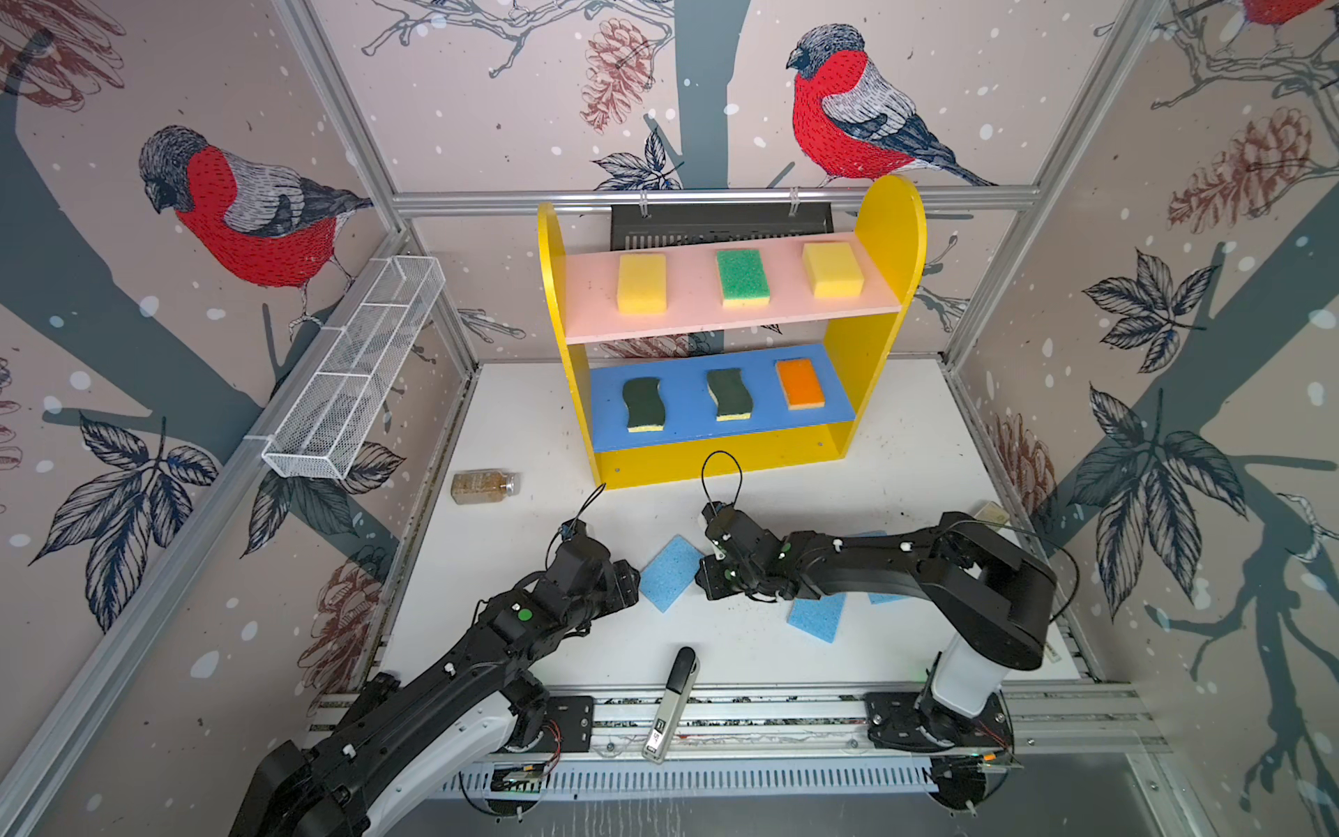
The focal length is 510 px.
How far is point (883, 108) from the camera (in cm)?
85.9
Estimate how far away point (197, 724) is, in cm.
58.7
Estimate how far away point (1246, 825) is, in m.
0.62
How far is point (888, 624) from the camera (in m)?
0.85
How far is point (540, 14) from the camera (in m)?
0.76
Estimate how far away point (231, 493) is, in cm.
59.3
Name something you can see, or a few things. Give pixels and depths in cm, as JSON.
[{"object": "orange sponge", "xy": [802, 389], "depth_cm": 96.7}, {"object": "green yellow sponge", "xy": [743, 284], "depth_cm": 73.9}, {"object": "yellow shelf frame", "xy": [901, 237], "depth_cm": 68.5}, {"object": "white wire mesh basket", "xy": [320, 436], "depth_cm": 70.8}, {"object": "black vent panel", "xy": [633, 227], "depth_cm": 95.6}, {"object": "pink upper shelf board", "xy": [692, 290], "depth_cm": 75.8}]
